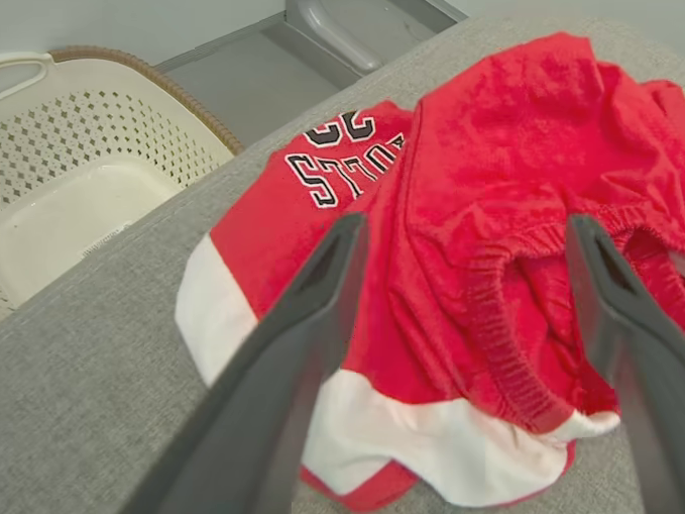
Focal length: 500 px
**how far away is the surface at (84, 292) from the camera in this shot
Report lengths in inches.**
8.1

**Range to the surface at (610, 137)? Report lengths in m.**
0.202

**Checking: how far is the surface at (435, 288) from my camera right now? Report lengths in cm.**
16.8

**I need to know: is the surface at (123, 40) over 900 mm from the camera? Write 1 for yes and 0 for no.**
0

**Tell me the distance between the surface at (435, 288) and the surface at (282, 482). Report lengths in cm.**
10.6

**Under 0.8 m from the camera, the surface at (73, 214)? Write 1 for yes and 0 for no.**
1

